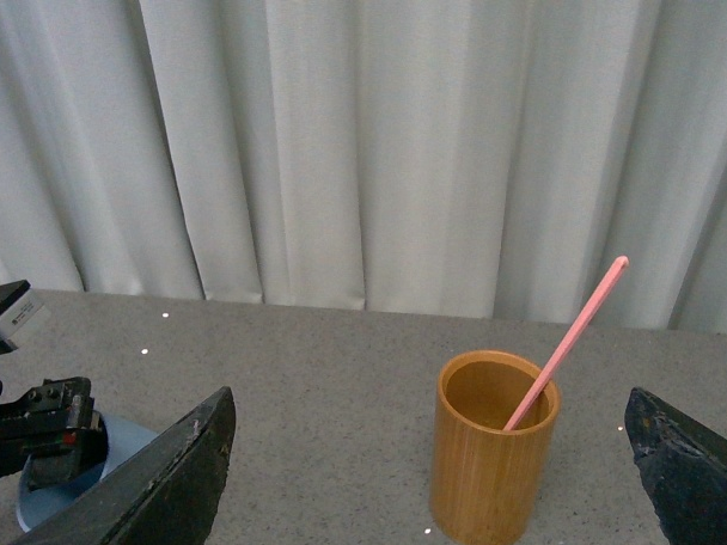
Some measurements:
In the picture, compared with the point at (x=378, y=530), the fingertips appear higher.
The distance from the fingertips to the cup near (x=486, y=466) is 24 cm.
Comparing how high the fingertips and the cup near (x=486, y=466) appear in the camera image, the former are higher.
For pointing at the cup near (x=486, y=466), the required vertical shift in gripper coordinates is down.
